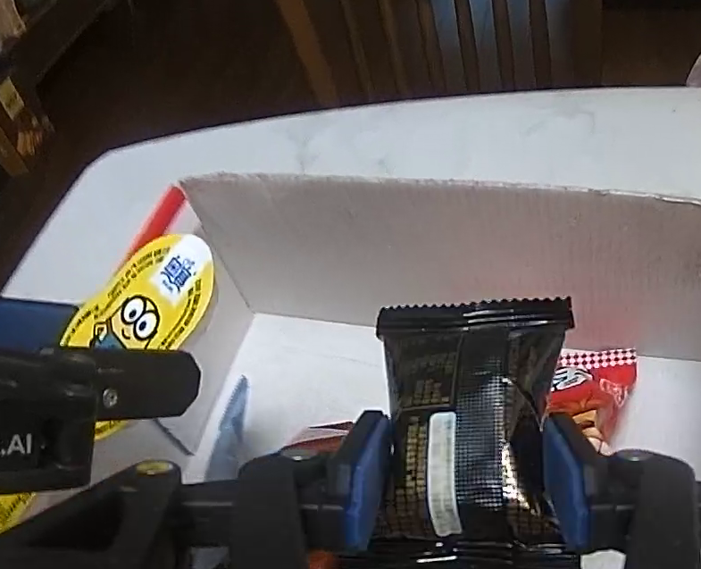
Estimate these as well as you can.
[request] Distance from the box at (481, 242) to the yellow pack at (146, 310)?
[reply] about 15.3 cm
[request] Quick one: the yellow pack at (146, 310) or the box at (481, 242), which is farther out from the camera?
[reply] the box
[request] Please tell me the depth of pixel (125, 80) as seen from the camera.
[reply] about 237.2 cm
[request] From this vantage point, how far off is the black snack packet at (472, 421)?
[reply] about 13.5 cm
[request] Pixel (87, 92): how much farther than pixel (446, 505)?
[reply] about 228.8 cm
